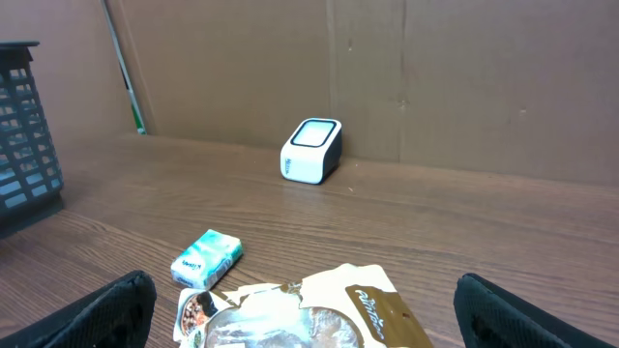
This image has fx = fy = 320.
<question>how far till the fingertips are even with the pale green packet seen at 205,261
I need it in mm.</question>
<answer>212 mm</answer>
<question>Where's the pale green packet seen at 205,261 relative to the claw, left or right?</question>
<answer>left</answer>
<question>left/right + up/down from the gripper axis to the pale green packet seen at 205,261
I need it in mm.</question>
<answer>117 mm left, 170 mm down</answer>
